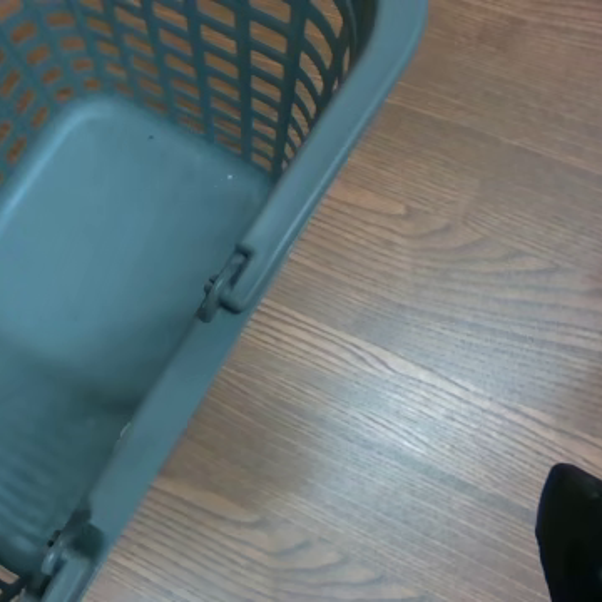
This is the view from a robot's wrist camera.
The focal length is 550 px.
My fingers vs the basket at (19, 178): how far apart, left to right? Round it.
19cm left
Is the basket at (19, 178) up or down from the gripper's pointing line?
down
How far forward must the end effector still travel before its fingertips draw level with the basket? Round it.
39cm
